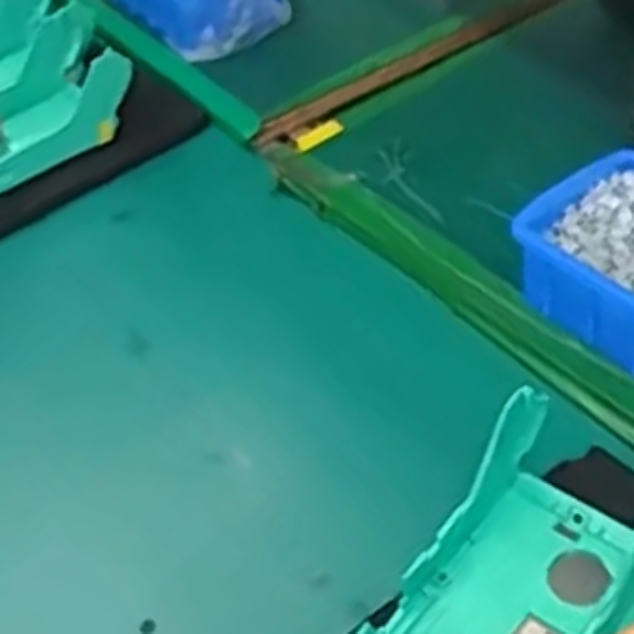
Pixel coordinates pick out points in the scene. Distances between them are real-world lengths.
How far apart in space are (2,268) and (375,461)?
27.4 cm

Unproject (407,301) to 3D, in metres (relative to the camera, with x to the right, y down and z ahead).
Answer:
(0.061, -0.010, 0.762)

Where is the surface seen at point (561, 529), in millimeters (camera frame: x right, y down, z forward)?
(108, 94, 494)

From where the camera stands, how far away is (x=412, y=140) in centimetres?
71.8

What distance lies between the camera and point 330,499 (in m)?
0.784

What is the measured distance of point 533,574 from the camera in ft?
1.585

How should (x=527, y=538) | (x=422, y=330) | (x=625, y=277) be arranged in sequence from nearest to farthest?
1. (x=527, y=538)
2. (x=625, y=277)
3. (x=422, y=330)

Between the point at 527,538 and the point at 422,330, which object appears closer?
the point at 527,538

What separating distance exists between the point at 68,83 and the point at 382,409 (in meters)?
0.314

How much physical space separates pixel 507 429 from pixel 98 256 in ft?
1.088

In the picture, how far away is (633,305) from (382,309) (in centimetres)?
25.8

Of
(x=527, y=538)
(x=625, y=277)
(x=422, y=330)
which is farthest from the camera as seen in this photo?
(x=422, y=330)

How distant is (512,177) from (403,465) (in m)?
0.213

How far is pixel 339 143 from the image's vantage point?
726 millimetres

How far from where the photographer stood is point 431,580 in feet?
1.589

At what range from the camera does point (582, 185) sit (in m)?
0.589

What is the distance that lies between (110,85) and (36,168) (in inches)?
2.79

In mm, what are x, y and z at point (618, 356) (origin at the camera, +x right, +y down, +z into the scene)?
(151, 20, 554)

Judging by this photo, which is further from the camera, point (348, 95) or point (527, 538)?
point (348, 95)

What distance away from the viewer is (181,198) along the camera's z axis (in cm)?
73.7

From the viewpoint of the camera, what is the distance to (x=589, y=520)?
49.6cm

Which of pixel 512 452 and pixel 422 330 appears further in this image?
pixel 422 330

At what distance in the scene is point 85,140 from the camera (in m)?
0.741
